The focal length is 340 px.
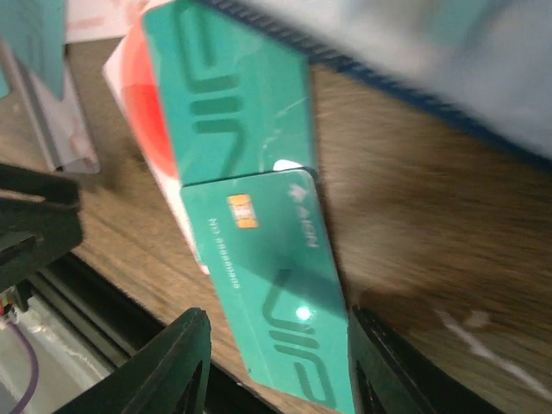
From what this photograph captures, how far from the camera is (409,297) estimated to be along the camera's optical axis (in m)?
0.084

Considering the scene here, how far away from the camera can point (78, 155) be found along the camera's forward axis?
160 millimetres

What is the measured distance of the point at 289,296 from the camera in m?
0.107

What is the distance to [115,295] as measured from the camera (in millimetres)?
205

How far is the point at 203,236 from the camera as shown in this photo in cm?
12.1

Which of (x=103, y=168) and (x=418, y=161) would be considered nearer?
(x=418, y=161)

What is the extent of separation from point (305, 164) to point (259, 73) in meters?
0.026

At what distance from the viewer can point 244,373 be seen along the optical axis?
5.61 inches

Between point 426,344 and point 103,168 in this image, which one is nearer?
point 426,344

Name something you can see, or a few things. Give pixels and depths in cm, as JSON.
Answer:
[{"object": "teal chip card", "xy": [267, 285], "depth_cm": 11.1}, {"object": "red disc", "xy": [142, 112], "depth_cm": 11.8}]

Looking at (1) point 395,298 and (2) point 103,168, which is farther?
(2) point 103,168

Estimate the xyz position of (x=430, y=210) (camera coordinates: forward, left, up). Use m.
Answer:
(0.073, -0.034, -0.001)

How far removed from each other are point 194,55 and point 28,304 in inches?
12.91

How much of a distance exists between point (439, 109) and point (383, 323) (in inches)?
1.97

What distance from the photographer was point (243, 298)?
4.78 inches

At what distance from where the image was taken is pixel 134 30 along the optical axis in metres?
0.105

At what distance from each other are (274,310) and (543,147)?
0.285 feet

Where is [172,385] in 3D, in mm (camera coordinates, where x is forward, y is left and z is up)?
(68, 21, -36)
